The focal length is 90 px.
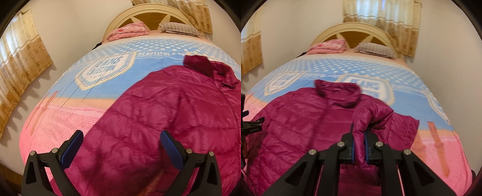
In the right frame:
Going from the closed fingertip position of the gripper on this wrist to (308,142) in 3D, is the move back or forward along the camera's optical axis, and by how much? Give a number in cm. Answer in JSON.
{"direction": "forward", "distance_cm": 7.4}

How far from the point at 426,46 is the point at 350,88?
183.1 centimetres

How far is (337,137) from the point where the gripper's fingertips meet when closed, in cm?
12.4

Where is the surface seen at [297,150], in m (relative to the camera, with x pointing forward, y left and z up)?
(0.179, 0.161, -0.124)

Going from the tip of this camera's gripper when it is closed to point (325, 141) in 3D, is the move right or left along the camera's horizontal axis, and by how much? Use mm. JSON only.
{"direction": "left", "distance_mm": 87}

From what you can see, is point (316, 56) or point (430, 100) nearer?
point (430, 100)

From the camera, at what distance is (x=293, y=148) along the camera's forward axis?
17.6 cm

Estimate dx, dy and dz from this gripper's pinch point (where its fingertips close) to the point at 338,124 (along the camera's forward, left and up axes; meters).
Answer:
(0.131, 0.061, -0.026)

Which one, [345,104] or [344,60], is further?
[344,60]

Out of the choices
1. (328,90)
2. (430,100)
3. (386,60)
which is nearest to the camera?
(328,90)

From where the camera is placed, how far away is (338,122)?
0.877 ft

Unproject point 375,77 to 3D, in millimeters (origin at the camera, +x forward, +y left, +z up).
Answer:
(596, -108, 171)

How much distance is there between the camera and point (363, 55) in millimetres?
1109

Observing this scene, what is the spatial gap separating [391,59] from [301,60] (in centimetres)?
120.2

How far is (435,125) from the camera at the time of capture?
31.3 centimetres

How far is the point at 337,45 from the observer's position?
1154mm

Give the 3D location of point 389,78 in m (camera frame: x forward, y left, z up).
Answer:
(0.613, -0.212, 0.172)

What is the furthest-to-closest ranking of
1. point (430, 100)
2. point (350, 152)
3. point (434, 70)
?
point (434, 70), point (430, 100), point (350, 152)

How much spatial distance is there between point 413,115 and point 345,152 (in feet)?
1.251

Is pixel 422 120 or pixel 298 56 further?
pixel 298 56

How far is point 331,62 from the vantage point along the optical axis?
76.0cm

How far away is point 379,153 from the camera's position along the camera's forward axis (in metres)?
0.064

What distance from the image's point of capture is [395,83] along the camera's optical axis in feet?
1.859

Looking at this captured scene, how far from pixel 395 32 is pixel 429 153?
1.716 m

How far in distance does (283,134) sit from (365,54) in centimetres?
128.0

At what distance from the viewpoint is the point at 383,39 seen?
126.9 cm

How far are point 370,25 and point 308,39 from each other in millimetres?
1287
